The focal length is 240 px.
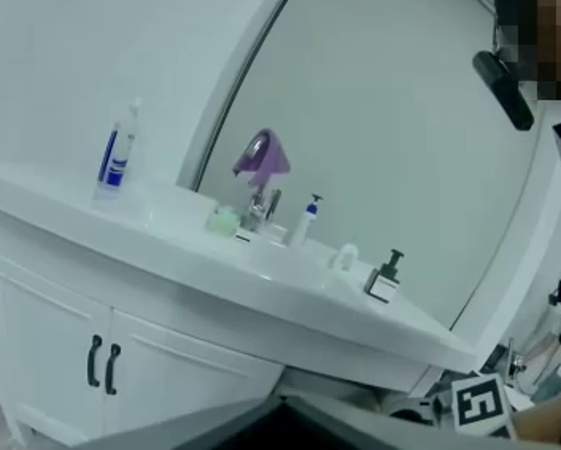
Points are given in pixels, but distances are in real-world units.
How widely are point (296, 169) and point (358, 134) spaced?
0.291 meters

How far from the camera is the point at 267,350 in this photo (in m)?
0.334

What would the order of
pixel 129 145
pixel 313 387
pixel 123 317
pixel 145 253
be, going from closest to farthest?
pixel 145 253
pixel 123 317
pixel 313 387
pixel 129 145

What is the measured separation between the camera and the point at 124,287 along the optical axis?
0.984 feet

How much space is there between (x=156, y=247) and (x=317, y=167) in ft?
2.569

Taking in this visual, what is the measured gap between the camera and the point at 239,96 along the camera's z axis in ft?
2.921

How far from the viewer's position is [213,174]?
916 mm

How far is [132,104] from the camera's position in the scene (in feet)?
1.732

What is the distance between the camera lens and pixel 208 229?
636 mm

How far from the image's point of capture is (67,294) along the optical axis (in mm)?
292

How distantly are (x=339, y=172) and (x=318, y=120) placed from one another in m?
0.219

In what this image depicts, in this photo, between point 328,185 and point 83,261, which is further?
point 328,185

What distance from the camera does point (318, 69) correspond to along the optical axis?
35.43 inches

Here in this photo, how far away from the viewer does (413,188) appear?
3.267 feet

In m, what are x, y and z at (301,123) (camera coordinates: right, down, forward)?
(0.078, -0.394, 0.922)

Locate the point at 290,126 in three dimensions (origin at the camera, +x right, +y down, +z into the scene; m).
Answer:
(0.036, -0.380, 0.921)

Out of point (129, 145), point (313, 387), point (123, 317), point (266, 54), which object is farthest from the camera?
point (266, 54)

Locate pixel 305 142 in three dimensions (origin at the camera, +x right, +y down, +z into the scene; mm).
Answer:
(97, -322, 934)

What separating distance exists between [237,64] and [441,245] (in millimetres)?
1166

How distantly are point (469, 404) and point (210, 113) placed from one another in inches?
37.66

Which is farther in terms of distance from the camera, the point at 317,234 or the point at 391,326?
the point at 317,234

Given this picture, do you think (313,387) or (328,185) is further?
(328,185)

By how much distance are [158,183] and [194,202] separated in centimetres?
14.3
